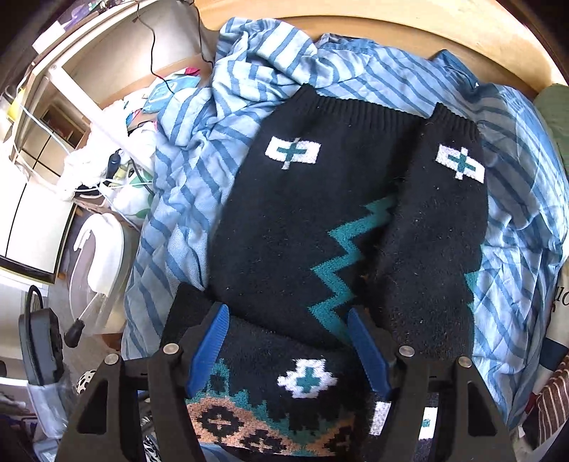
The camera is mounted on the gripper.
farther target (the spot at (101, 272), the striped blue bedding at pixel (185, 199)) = spot at (101, 272)
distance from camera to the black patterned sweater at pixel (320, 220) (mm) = 227
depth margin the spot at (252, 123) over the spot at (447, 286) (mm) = 91
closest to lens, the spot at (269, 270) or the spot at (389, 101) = spot at (269, 270)
